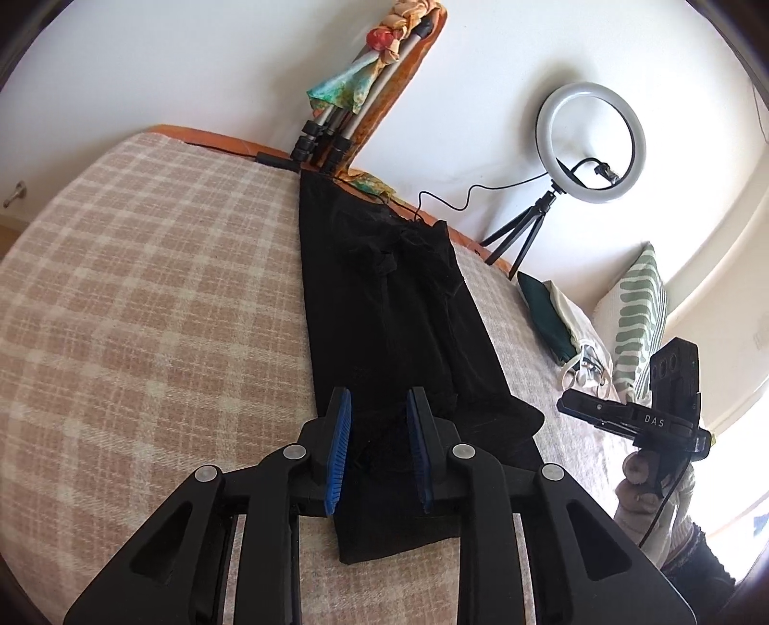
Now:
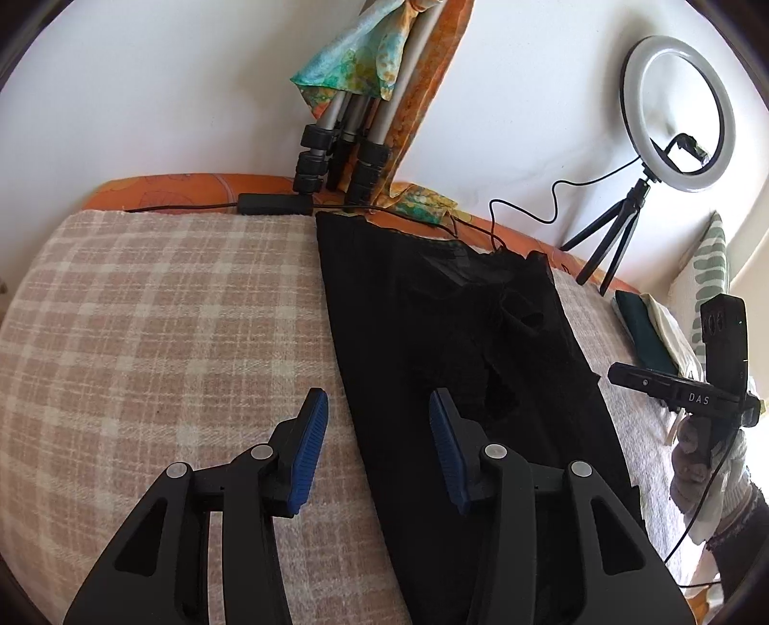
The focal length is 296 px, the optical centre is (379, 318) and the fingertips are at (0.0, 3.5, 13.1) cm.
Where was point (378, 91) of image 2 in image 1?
[352, 107]
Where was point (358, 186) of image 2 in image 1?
[329, 162]
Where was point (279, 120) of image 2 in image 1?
[291, 115]
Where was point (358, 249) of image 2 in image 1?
[321, 190]
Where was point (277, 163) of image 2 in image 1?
[282, 142]
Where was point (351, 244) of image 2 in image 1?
[318, 187]
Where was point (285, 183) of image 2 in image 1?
[285, 154]
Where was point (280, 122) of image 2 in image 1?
[291, 116]
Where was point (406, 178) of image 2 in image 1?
[360, 168]
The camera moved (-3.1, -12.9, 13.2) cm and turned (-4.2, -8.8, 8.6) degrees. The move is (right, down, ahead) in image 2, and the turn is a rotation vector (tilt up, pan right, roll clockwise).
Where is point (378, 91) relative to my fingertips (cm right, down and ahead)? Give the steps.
Match in image 1: (352, 107)
Lens distortion: too large to triangulate
Depth ≈ 17.7 cm
Right of the camera ≈ 0.0 cm
Down from the camera ≈ -17.4 cm
Offset = (right, down, depth) - fingertips = (0.0, -17.4, 17.7) - (0.0, 3.5, 13.1) = (0.0, -20.9, 4.6) cm
Between the fingers? no
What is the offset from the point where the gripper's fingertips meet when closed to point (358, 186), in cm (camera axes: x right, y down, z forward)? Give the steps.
Match in image 1: (329, 162)
Lens distortion: too large to triangulate
Depth ≈ 24.7 cm
Right of the camera ≈ -1.8 cm
Down from the camera ≈ -11.9 cm
Offset = (right, down, depth) - fingertips = (-1.8, -11.9, 24.7) - (0.0, 3.5, 13.1) = (-1.8, -15.4, 11.6) cm
Between the fingers? no
